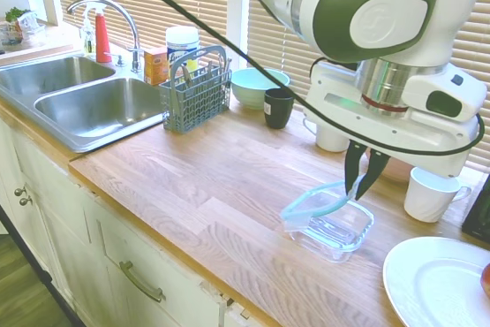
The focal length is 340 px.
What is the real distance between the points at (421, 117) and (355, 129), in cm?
8.1
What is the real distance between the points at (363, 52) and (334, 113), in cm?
15.6
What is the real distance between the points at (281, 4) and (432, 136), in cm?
22.0
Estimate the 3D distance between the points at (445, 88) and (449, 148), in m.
0.07
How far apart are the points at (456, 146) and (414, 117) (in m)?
0.05
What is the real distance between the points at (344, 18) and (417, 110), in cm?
15.5
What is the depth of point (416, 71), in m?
0.34
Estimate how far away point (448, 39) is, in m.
0.33
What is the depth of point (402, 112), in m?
0.39
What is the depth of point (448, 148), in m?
0.37
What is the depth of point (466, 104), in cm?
33.0
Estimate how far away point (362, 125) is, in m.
0.43
